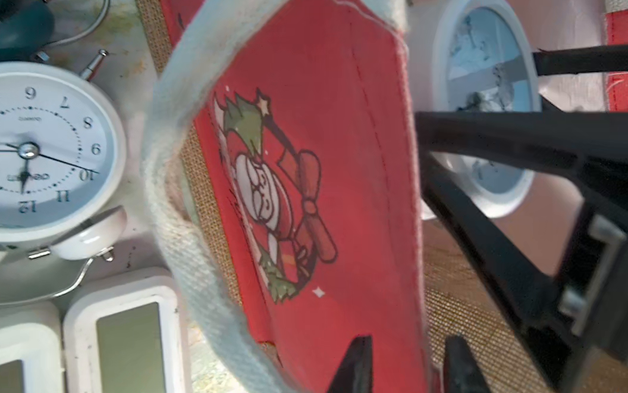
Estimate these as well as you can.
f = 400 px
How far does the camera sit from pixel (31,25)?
about 0.210 metres

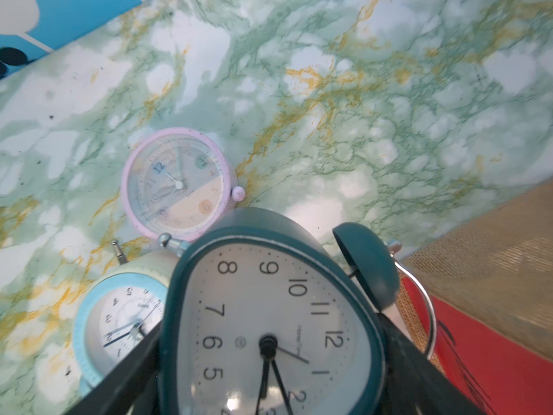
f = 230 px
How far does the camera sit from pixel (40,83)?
about 0.201 metres

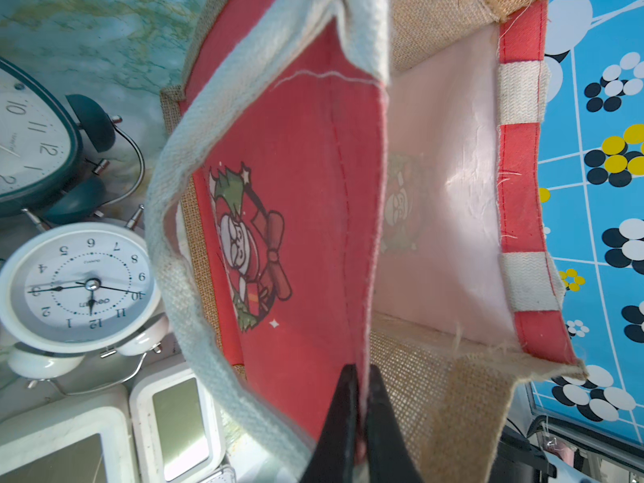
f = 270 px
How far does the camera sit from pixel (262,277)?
about 0.146 metres

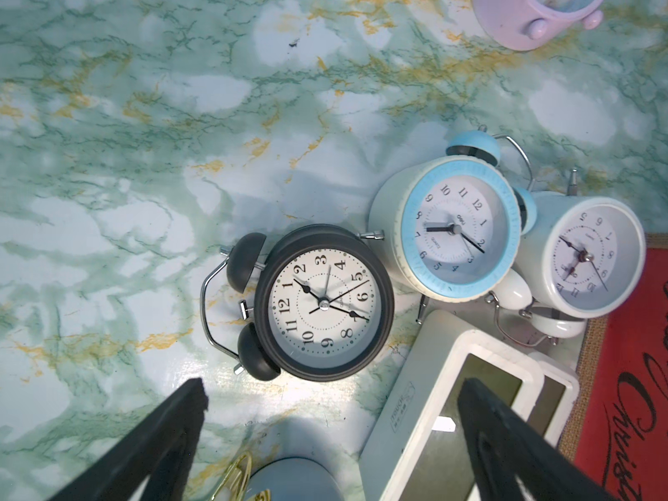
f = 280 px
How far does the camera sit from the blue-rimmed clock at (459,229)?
about 0.171 metres

